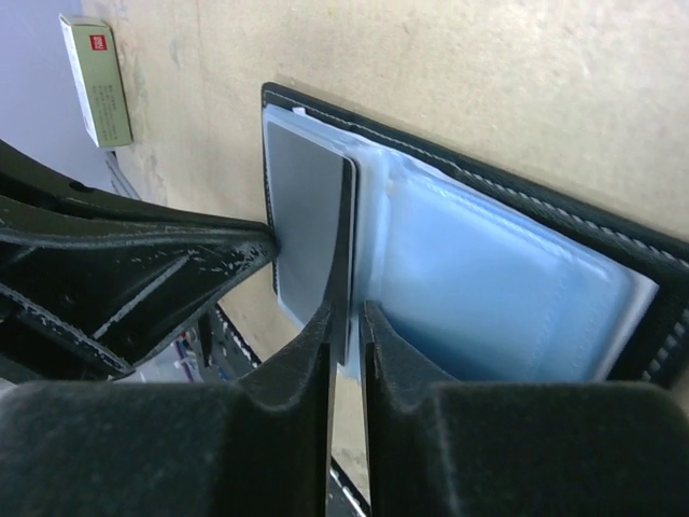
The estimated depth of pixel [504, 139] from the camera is 94 millimeters.
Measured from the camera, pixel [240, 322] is 301 millimeters away.
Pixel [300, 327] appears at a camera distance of 196 millimeters.
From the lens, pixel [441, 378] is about 82 millimeters away.
